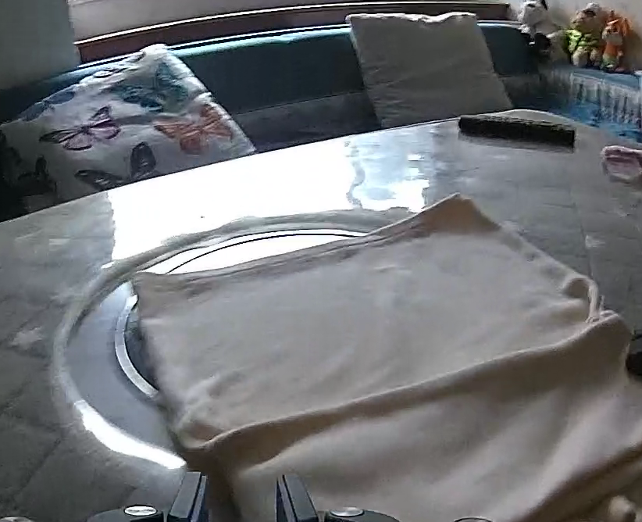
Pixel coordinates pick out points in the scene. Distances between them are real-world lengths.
| straight-line distance the spot at pixel 296,432 to the spot at pixel 480,45 | 7 feet |
| extra depth of the spot at pixel 237,75 over the spot at pixel 296,432 | 6 feet |
| camera range to the spot at pixel 208,28 | 7 feet |
